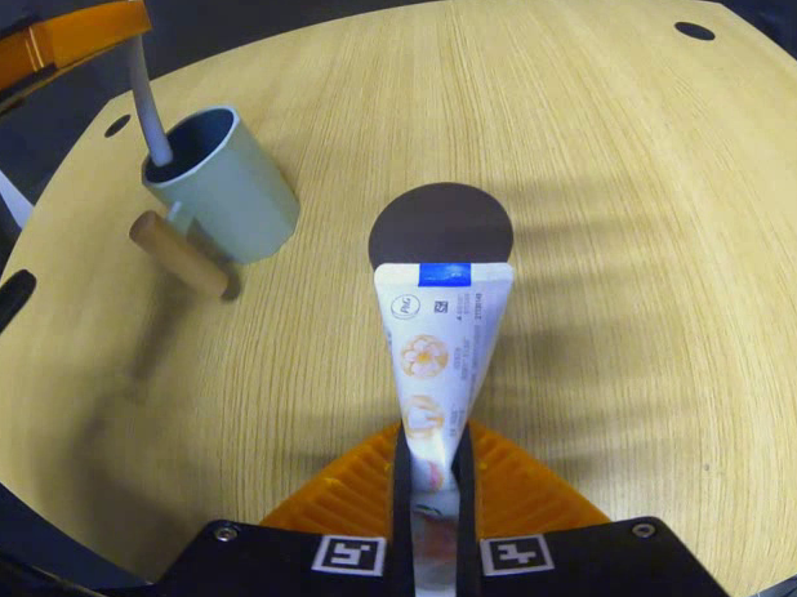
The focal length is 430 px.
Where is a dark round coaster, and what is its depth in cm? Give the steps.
Position in the image: (444, 225)
Opposite edges: (373, 227), (509, 221)
Size in pixels = sqrt((509 - 373)^2 + (227 - 221)^2) = 136 px
True size: about 8.1 cm
Depth = focal length * true size / size in pixels = 430 * 8.1 / 136 = 25.6 cm
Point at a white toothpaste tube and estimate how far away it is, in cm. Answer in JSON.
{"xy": [439, 295], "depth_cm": 11.3}
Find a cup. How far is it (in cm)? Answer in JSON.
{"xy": [221, 188], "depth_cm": 20.4}
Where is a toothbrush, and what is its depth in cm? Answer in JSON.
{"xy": [151, 121], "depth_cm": 17.1}
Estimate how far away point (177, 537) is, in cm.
17.5
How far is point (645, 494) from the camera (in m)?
0.153
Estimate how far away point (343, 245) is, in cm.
25.1
